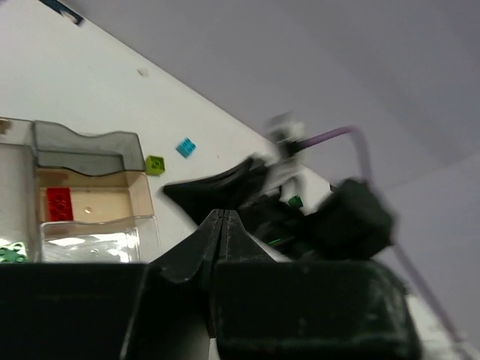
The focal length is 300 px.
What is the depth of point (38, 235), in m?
0.403
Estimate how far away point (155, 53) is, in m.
0.704
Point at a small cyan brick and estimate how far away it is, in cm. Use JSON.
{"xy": [186, 148], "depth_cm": 65.3}
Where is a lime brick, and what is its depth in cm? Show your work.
Pixel: (154, 163)
Edge pixels: (155, 156), (155, 175)
Size in the image = 175 - 156 = 19 px
Actual size ~ 3.9 cm
Depth = focal length * actual size / size in the image = 300 * 3.9 / 19 = 61.6 cm
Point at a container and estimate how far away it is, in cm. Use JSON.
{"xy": [90, 142], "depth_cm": 50.0}
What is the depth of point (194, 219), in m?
0.329
